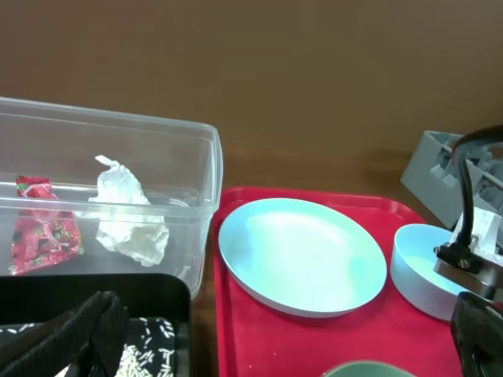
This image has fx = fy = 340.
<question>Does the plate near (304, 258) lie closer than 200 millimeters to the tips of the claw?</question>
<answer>No.</answer>
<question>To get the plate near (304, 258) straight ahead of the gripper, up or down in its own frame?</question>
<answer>Down.</answer>
